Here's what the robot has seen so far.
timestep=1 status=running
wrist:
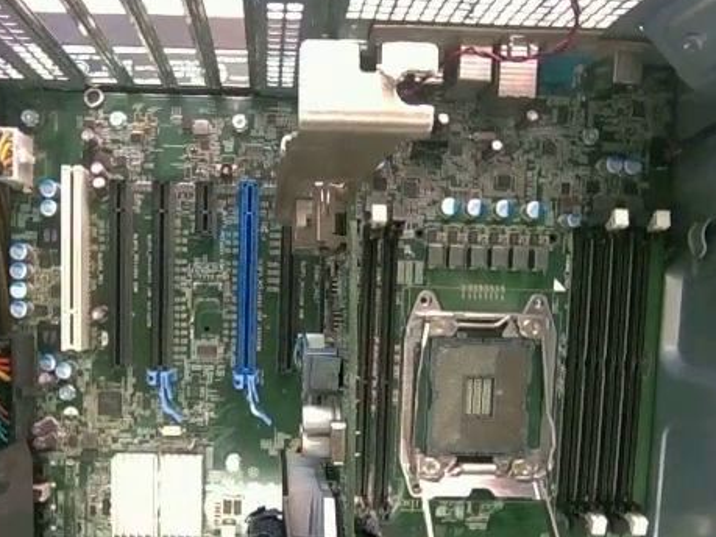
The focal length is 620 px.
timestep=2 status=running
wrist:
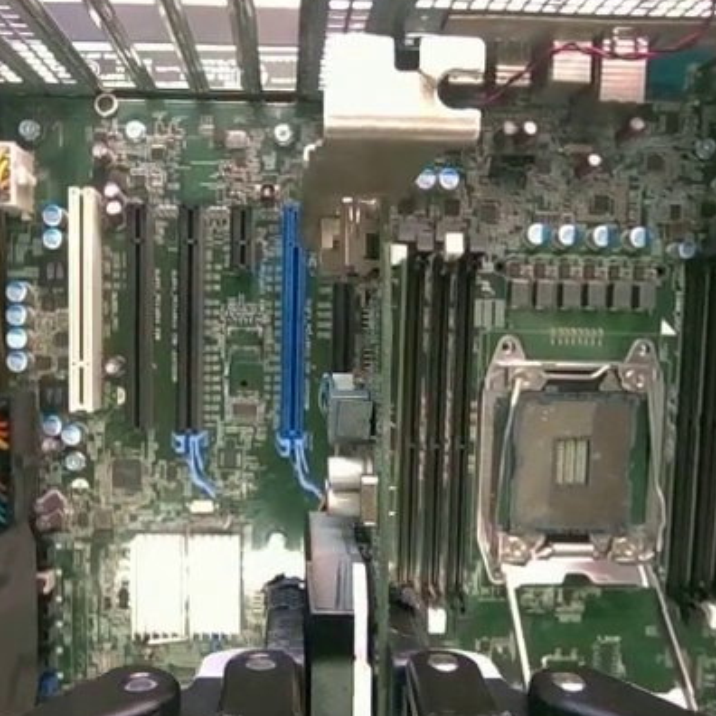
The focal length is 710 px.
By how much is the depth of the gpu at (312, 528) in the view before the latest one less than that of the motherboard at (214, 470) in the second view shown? 15.8 centimetres
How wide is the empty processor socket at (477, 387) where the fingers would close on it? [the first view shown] around 7.4 centimetres
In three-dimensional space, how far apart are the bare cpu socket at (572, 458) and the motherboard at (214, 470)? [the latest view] around 14.7 centimetres
